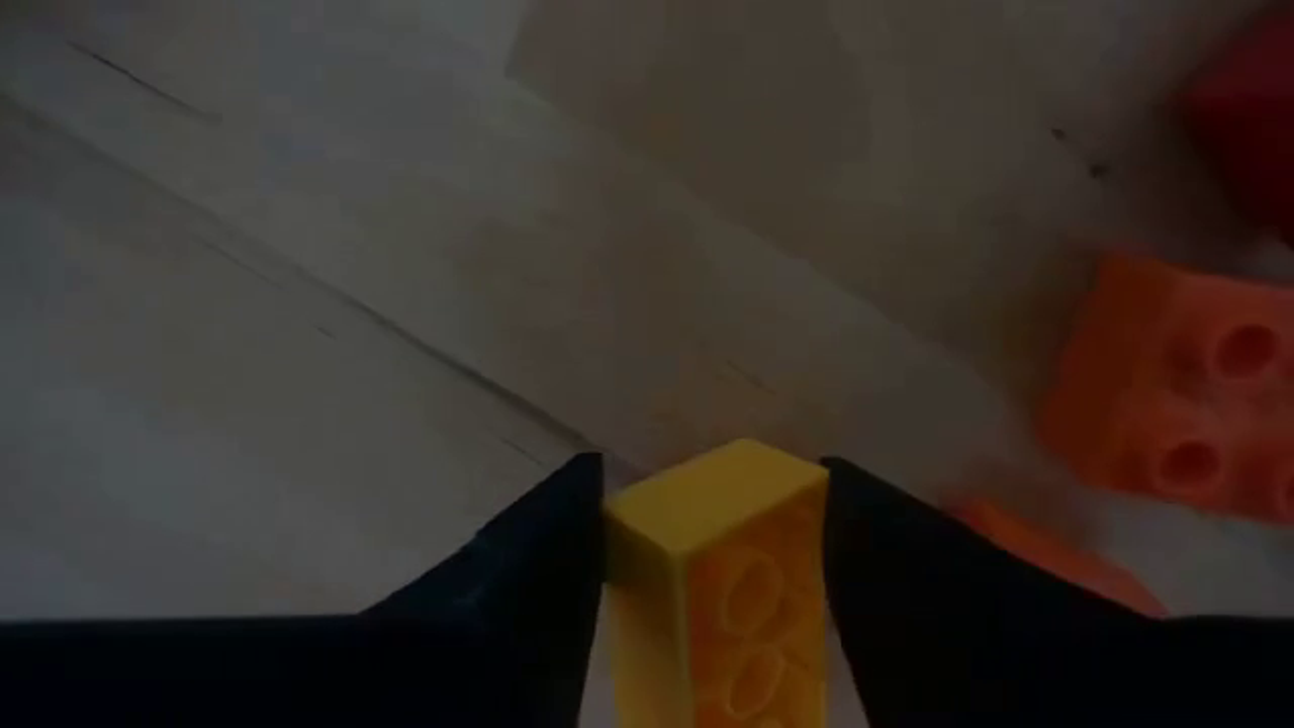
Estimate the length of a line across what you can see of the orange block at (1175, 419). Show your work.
Physical size: about 3.0 cm
Edge pixels: (1159, 497), (1205, 275)
Size in pixels = sqrt((1205 - 1159)^2 + (497 - 275)^2) = 227 px
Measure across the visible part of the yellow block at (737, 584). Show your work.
Physical size: about 3.1 cm
Edge pixels: (607, 584), (823, 584)
Size in pixels = 823 - 607 = 216 px
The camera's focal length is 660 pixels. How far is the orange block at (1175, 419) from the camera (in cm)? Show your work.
Distance from the camera = focal length * physical size / size in pixels = 660 * 3.0 / 227 = 8.7 cm
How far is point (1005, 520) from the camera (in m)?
0.11
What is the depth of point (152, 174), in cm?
11.0
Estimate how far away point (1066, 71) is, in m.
0.09
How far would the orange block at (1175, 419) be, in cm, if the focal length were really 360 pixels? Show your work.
Distance from the camera = focal length * physical size / size in pixels = 360 * 3.0 / 227 = 4.8 cm
